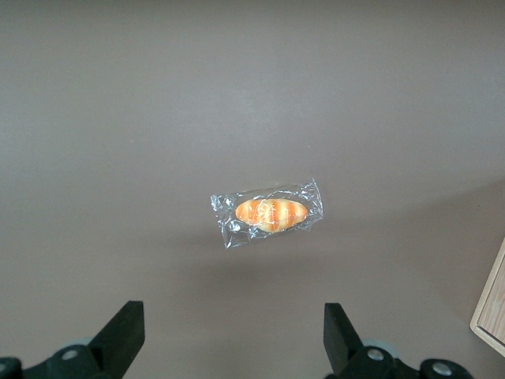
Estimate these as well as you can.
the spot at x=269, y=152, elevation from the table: 0.000 m
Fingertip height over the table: 0.423 m
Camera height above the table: 0.579 m
